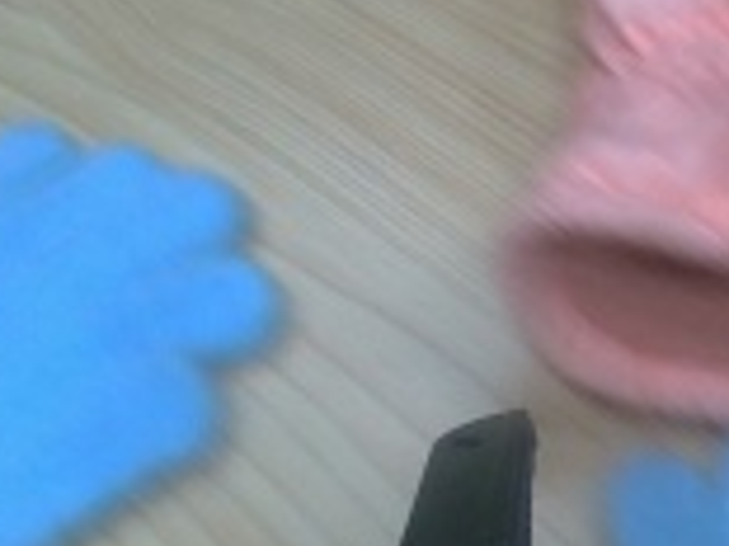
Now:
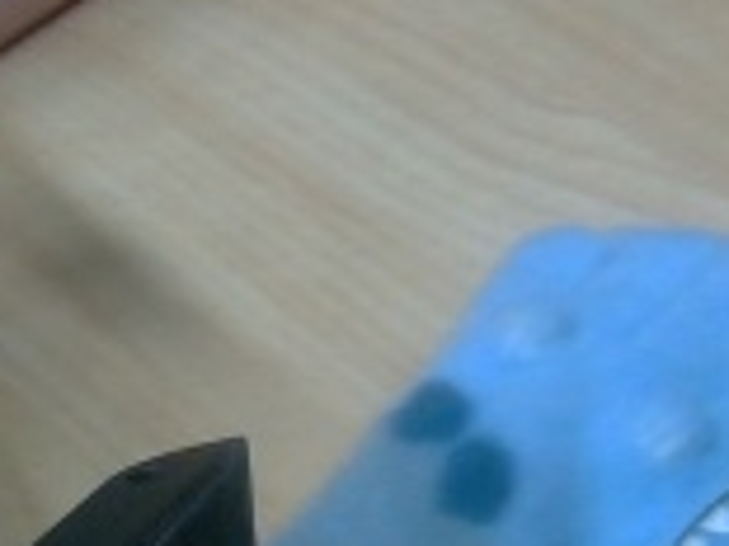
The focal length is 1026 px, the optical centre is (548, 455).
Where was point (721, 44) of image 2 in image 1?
out of view
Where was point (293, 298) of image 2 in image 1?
out of view
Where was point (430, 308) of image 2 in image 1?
out of view
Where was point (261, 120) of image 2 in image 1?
out of view
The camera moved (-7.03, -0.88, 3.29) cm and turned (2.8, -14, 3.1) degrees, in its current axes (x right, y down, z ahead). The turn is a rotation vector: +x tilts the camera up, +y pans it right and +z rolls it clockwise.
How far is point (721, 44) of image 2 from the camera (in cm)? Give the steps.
Same point in image 1: out of view, so can't triangulate
Estimated depth ≈ 22.8 cm
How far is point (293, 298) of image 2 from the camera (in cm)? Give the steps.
Same point in image 1: out of view, so can't triangulate
Estimated depth ≈ 21.0 cm
